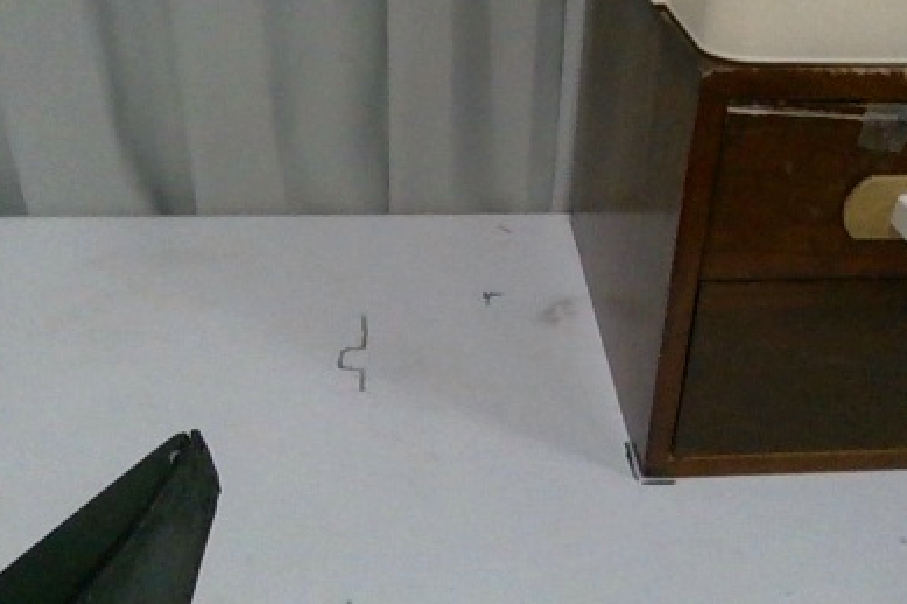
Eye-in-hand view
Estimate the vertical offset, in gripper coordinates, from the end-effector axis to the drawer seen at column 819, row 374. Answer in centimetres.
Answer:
down by 19.7
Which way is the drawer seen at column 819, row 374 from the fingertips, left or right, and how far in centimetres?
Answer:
right by 14.5
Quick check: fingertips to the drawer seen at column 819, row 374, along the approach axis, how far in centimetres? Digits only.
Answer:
26.7
